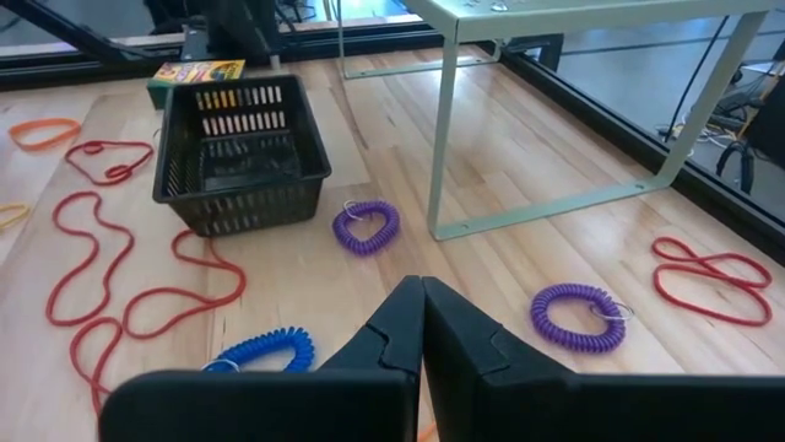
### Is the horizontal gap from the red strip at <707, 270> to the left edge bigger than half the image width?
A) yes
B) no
A

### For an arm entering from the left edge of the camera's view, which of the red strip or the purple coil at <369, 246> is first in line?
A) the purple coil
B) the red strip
A

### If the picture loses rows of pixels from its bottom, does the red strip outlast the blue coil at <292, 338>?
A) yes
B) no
A

